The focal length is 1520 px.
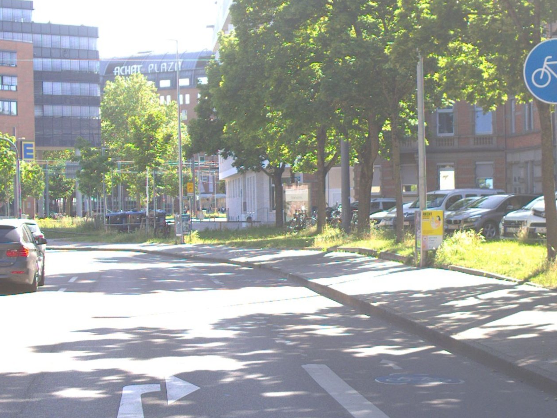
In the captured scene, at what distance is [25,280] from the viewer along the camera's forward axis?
27993 millimetres

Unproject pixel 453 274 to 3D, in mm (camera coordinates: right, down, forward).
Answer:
(3481, 1296, 30317)

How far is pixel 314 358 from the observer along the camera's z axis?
1647 cm

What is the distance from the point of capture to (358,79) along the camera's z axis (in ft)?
132

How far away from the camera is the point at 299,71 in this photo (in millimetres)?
44361

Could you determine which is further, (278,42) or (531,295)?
(278,42)

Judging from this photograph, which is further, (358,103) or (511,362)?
(358,103)

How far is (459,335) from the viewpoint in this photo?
1784 centimetres

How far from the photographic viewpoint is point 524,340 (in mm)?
16679

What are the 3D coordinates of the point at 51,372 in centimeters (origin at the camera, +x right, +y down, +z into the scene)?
(-222, 158, 1478)

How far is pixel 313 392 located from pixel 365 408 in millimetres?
1285

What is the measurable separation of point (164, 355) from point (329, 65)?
87.4 feet

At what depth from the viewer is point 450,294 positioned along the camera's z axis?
24.9m

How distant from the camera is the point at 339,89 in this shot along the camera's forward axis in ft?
131

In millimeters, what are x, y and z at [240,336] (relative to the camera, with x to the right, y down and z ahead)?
(-489, 1619, 19388)

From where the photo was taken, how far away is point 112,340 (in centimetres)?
1854

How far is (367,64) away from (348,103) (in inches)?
63.7

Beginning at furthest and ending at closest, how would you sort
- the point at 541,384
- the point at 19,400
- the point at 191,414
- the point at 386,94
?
the point at 386,94 > the point at 541,384 > the point at 19,400 > the point at 191,414

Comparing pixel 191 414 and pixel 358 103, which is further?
pixel 358 103

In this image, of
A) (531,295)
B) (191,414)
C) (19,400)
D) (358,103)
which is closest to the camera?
(191,414)

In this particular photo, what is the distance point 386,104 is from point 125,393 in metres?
30.6

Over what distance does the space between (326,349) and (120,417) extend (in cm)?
616

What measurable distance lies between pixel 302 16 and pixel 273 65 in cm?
487
